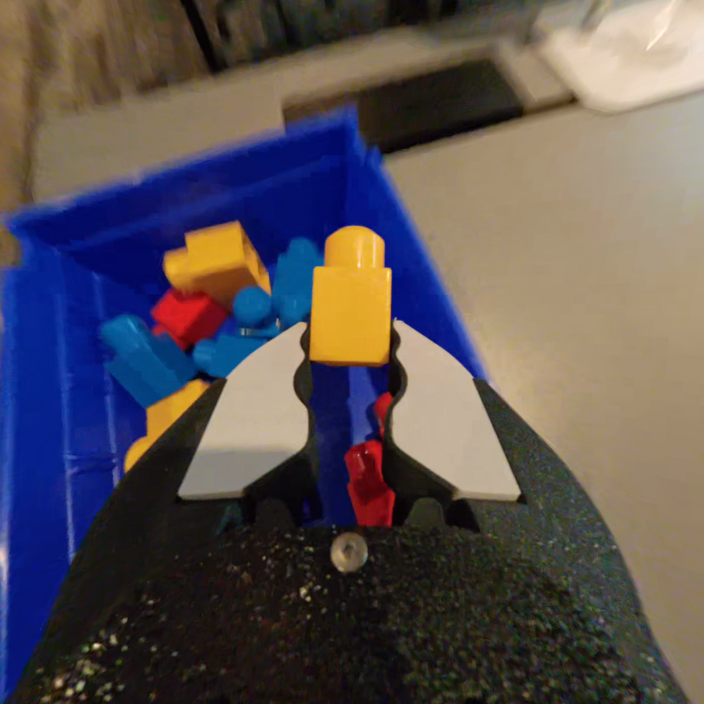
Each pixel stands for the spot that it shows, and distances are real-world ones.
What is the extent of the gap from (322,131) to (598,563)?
0.734ft

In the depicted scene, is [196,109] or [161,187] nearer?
[161,187]

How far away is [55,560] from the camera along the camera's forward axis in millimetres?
131

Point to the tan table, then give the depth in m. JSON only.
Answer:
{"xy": [552, 267], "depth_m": 0.259}

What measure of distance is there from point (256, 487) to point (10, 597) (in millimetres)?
138

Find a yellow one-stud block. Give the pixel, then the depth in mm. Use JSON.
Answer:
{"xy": [350, 305], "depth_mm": 120}

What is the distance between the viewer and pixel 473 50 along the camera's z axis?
13.45 inches

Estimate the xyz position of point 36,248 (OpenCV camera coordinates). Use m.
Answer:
(-0.189, -0.062, 0.177)

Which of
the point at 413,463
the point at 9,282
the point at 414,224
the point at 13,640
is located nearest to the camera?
the point at 413,463

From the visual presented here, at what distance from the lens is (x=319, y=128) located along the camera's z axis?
17.9cm

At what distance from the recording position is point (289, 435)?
75 mm

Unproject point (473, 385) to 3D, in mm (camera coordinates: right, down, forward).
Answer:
(38, 11, 93)

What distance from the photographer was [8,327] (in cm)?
14.9

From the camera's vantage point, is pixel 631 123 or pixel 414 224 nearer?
pixel 414 224

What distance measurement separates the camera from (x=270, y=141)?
0.177 meters

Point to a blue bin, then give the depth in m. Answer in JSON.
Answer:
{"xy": [183, 190], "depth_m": 0.185}

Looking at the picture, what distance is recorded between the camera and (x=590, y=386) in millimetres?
228

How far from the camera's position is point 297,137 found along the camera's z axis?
180 mm

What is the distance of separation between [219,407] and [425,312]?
11.5cm

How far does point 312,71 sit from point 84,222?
0.318 metres
